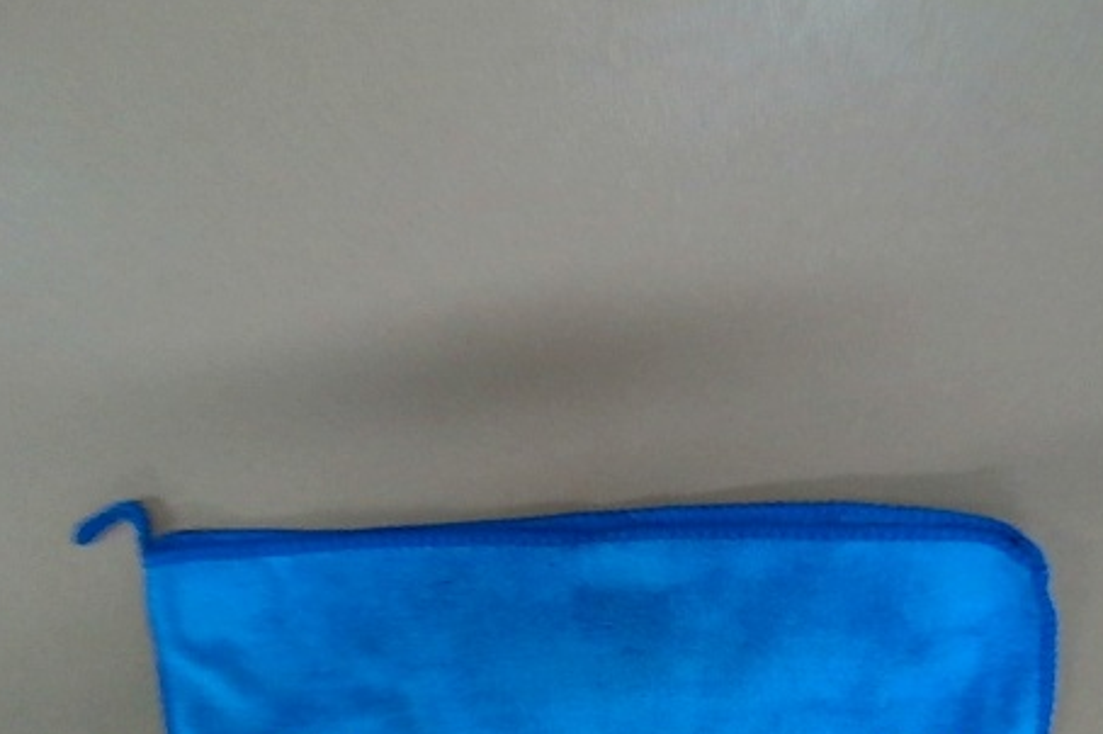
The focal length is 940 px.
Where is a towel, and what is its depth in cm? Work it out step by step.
Location: (635, 708)
Opposite edges: (163, 709), (1050, 709)
Size in the image = 1050 - 163 = 887 px
True size ~ 29.9 cm
Distance from the camera = focal length * true size / size in the image = 940 * 29.9 / 887 = 31.7 cm
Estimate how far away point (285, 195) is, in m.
0.28
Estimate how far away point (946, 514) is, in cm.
29.9
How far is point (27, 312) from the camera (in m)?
0.29
